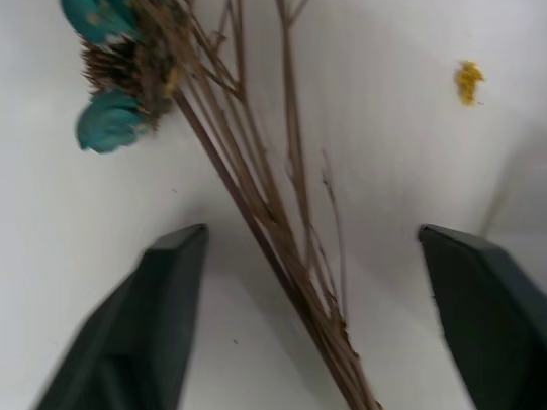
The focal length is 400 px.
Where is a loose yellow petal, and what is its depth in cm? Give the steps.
Location: (468, 80)
Opposite edges: (461, 99), (475, 65)
Apparent size = sqrt((475 - 461)^2 + (99 - 65)^2) = 37 px
Physical size: about 1.3 cm
Distance = focal length * physical size / apparent size = 400 * 1.3 / 37 = 14.1 cm
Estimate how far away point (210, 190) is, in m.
0.111
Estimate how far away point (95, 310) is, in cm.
7.3
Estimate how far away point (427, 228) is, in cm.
10.4
